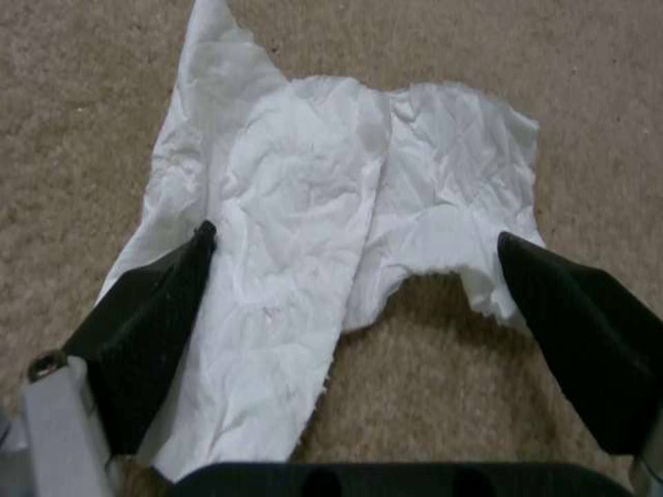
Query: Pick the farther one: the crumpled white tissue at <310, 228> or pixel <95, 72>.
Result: pixel <95, 72>
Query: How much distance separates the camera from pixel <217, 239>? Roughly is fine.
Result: 5 inches
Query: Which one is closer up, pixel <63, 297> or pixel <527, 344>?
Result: pixel <63, 297>
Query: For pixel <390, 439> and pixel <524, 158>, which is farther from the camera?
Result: pixel <524, 158>
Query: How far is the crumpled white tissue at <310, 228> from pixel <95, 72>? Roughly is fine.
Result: 4 inches
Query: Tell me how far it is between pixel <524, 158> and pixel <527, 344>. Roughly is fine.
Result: 2 inches
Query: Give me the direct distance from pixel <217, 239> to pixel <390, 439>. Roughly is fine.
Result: 3 inches
